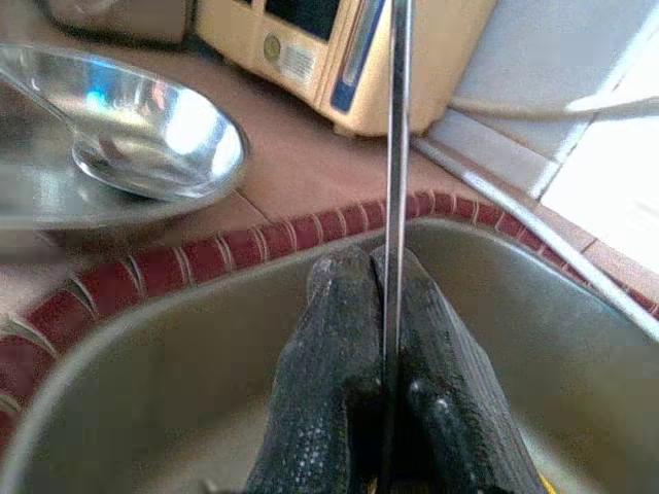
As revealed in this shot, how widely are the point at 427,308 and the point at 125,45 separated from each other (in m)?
0.378

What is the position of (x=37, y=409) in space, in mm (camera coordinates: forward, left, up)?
(111, 79, -46)

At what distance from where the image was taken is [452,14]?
282mm

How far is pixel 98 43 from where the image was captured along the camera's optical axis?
32.8cm

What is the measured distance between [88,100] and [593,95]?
0.357 m

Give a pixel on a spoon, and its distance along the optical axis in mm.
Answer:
[128,155], 206 mm

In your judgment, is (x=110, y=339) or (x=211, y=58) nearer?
(x=110, y=339)

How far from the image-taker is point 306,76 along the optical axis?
11.65 inches

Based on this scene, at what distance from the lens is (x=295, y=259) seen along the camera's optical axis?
0.206 metres

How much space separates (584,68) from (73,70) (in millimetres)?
358

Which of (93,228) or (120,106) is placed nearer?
(93,228)

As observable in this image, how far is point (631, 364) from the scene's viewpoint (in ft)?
0.861

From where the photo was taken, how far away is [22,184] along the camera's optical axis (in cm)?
16.8

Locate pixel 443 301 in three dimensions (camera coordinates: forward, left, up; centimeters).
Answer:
(7.1, -2.0, -1.0)

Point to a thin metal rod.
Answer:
(396, 134)

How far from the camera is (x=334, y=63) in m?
0.280

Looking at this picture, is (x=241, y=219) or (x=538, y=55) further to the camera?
(x=538, y=55)

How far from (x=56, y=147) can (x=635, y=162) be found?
0.387 m

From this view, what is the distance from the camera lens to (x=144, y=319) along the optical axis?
153 millimetres
